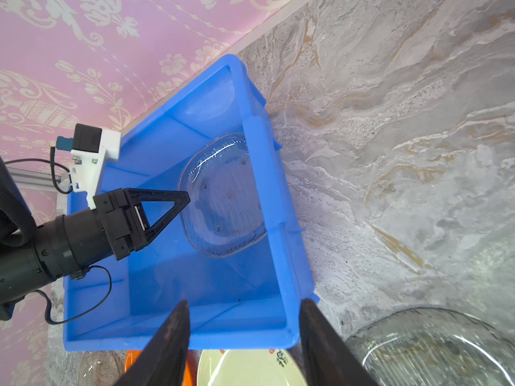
Q1. Along the approach direction, how far is the blue plastic bin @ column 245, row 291 past the fingertips?
[a] 10 inches [b] 5 inches
A1. b

Q2. How far ahead along the tool axis is the plate @ column 227, row 367 from the TCP?
[a] 3 inches [b] 6 inches
A2. a

Q3. Vertically, in the tool's frame, how far is it from the tool tip's line to the plate @ column 227, row 367?
[a] 9 inches up [b] 9 inches down
A3. b

Q4. In this picture, the plate @ column 227, row 367 is left of the gripper or right?
[a] left [b] right
A4. a

